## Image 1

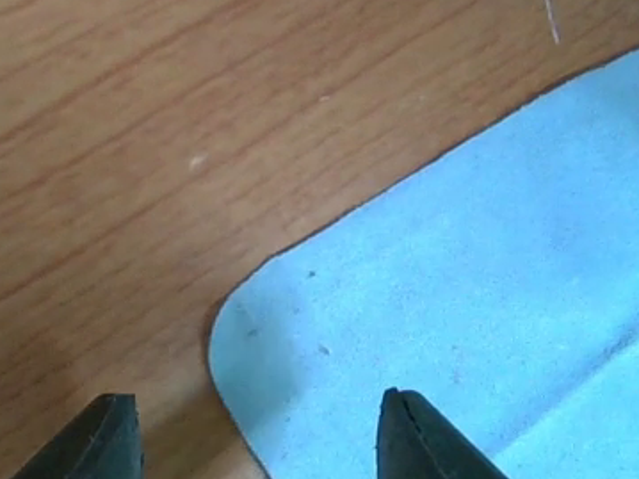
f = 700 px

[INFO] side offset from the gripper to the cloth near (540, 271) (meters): right: 0.051
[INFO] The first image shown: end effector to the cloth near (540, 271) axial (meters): 0.036
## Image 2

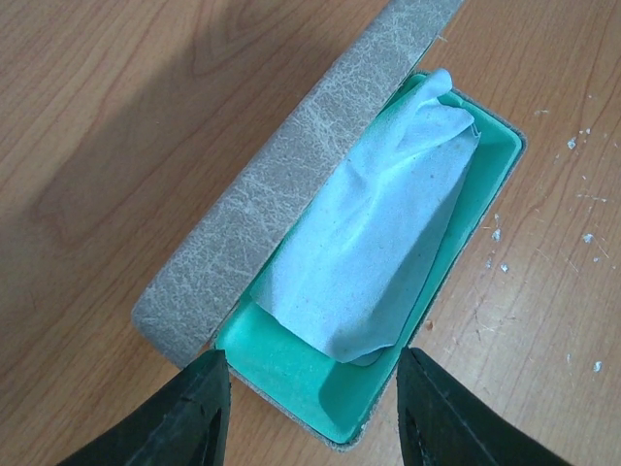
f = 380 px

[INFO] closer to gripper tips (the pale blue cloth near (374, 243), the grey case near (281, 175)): grey case
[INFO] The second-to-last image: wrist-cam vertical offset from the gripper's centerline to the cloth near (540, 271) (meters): up: 0.004
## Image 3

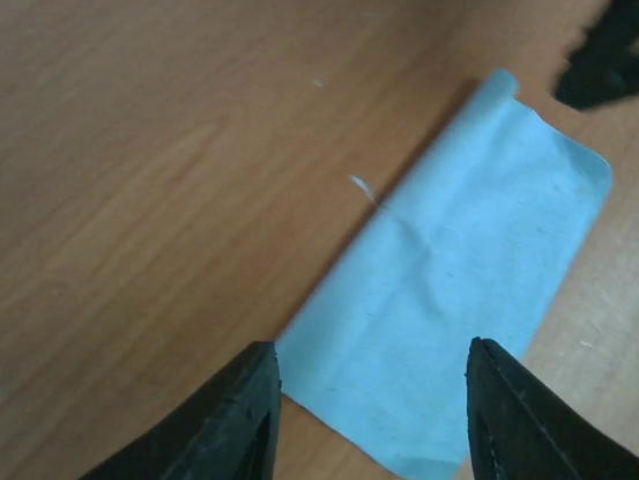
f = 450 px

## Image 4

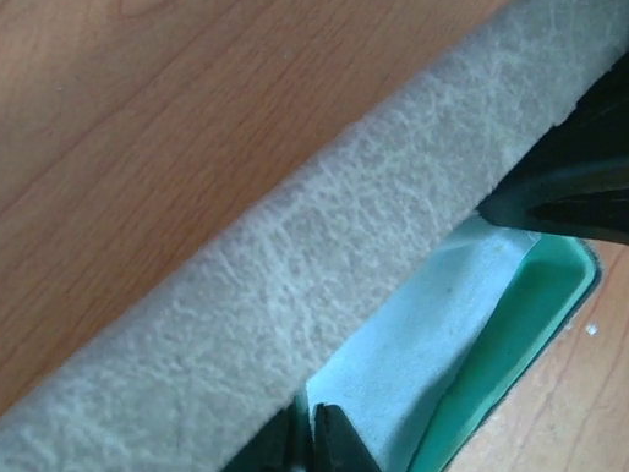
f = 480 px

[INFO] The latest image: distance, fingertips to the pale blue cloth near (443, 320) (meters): 0.062
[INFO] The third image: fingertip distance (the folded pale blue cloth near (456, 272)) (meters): 0.072
